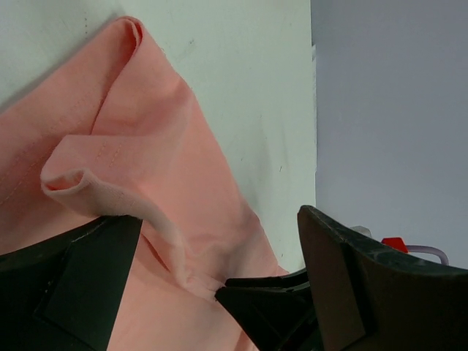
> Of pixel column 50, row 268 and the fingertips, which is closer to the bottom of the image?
Pixel column 50, row 268
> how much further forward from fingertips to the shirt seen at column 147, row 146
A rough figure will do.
Roughly 3 cm
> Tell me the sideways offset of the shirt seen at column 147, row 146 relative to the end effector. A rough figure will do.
4 cm left
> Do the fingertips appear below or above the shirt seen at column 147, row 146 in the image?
Below
